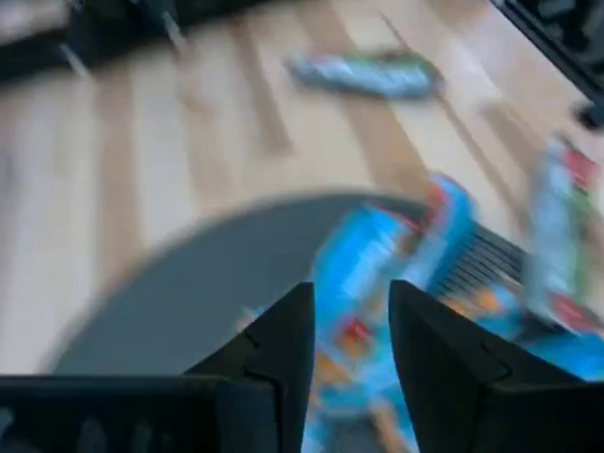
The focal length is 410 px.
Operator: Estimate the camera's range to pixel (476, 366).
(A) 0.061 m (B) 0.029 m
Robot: (A)
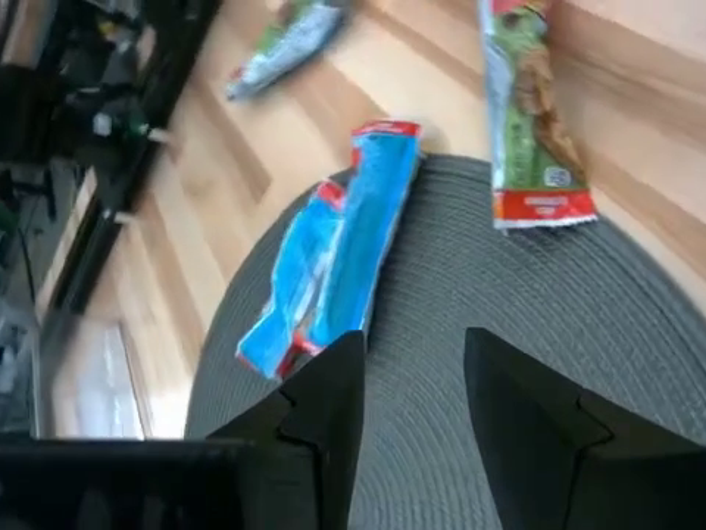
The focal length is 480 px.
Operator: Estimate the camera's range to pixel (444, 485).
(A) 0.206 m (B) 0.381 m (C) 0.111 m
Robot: (A)
